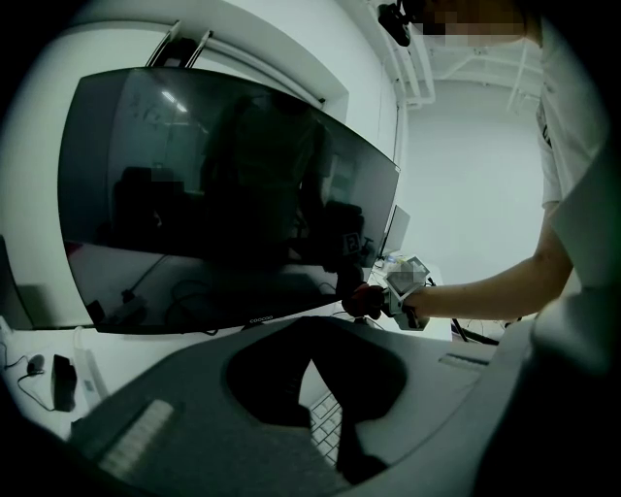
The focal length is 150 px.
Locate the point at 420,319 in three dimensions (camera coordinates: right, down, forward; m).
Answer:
(0.249, 0.167, 0.261)

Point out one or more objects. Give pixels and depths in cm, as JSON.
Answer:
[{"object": "cloth", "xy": [364, 300], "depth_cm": 35.1}]

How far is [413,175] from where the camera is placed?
57.81 inches

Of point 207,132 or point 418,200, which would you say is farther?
point 418,200

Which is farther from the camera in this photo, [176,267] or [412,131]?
[412,131]

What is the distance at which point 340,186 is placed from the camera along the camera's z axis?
0.237 metres

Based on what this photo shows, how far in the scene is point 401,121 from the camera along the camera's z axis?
1.268m

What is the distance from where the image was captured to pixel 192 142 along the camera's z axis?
0.371 feet

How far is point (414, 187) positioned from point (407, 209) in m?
0.284

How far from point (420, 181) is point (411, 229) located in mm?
606

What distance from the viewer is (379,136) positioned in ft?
3.373

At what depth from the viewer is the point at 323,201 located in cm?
22.9

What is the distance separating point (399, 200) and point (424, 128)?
1.064 m

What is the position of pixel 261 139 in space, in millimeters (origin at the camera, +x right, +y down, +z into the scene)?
(-58, -129, 151)

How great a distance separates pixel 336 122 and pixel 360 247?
0.250 m

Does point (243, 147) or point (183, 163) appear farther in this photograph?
point (243, 147)

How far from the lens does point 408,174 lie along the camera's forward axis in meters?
1.511

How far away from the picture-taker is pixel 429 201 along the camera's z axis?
139.5 cm
